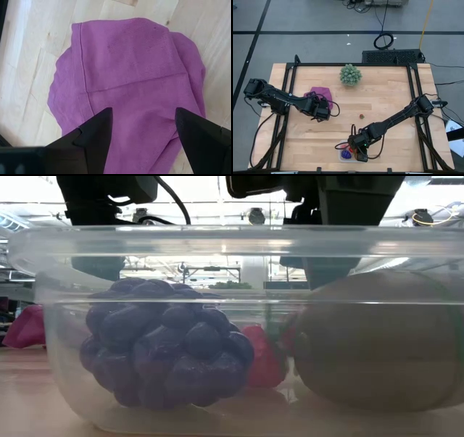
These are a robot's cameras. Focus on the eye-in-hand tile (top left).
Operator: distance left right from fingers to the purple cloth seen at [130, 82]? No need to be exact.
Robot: left: 1 centimeter
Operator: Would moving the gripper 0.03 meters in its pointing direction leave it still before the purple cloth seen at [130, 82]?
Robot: yes
